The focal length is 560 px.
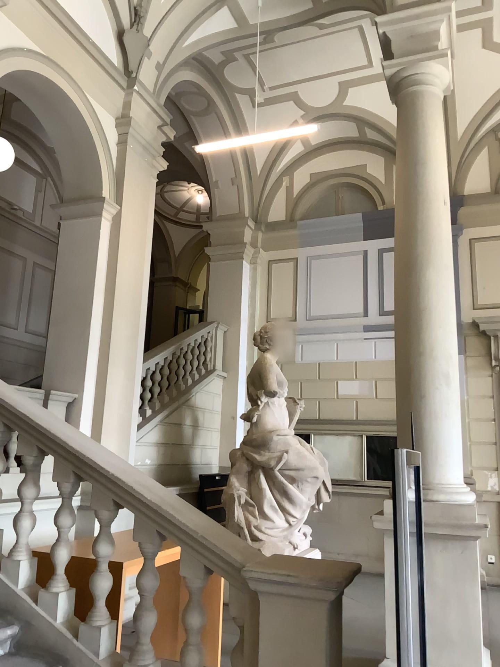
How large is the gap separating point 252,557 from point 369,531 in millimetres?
2559

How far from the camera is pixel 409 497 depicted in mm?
2789

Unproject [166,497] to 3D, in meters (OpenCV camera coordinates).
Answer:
(-0.41, 0.85, 2.75)

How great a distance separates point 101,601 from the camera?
2980mm

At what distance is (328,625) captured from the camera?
2.36 metres

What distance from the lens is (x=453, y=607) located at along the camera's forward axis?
13.9 ft

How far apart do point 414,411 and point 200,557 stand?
2.81 meters

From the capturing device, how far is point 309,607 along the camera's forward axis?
2316 mm

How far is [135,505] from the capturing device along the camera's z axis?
9.11ft

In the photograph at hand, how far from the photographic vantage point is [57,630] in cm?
293

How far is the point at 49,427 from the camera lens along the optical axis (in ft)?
10.1

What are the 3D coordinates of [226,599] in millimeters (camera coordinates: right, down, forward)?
(-103, 1257, 2564)

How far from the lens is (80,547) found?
3.71 meters

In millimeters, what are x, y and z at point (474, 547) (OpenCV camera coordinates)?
(1758, 1725, 4348)
